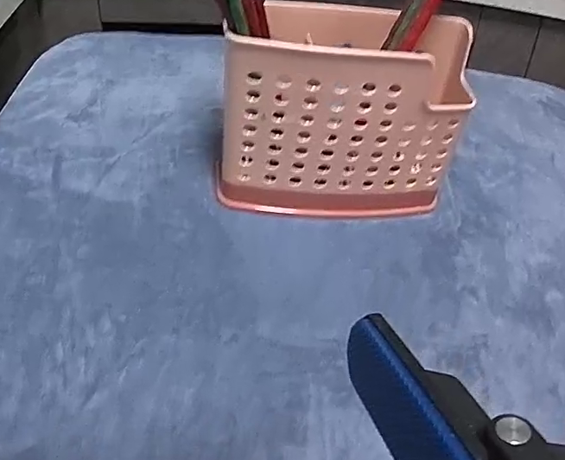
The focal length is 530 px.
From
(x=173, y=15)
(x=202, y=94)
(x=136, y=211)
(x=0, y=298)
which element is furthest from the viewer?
(x=173, y=15)

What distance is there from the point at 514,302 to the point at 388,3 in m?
0.514

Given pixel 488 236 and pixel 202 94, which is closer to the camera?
pixel 488 236

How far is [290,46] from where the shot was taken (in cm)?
31.1

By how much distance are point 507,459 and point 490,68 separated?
2.859 feet

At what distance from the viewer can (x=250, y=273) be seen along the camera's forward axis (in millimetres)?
375

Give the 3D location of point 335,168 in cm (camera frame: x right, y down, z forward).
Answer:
(4.0, -4.4, 38.8)

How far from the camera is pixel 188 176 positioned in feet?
1.412

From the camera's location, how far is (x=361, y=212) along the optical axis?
1.394 feet

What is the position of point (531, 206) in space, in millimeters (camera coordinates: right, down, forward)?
(238, -15, 463)

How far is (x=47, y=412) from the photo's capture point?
280mm

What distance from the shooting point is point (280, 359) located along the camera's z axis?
1.091ft

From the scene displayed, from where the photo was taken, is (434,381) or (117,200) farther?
(117,200)

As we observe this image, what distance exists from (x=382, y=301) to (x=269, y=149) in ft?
0.441

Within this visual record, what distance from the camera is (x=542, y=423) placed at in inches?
12.67

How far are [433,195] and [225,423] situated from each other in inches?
9.80

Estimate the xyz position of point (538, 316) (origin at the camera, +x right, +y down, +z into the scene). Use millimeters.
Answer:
(205, 70, 381)

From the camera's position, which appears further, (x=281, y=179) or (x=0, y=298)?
(x=281, y=179)

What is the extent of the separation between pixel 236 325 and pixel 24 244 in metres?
0.167

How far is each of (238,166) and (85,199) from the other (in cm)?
12.5

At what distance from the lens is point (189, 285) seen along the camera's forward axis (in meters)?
0.359

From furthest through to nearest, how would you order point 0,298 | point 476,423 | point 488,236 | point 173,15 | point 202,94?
point 173,15 > point 202,94 > point 488,236 > point 0,298 > point 476,423

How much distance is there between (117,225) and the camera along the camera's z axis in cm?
38.4
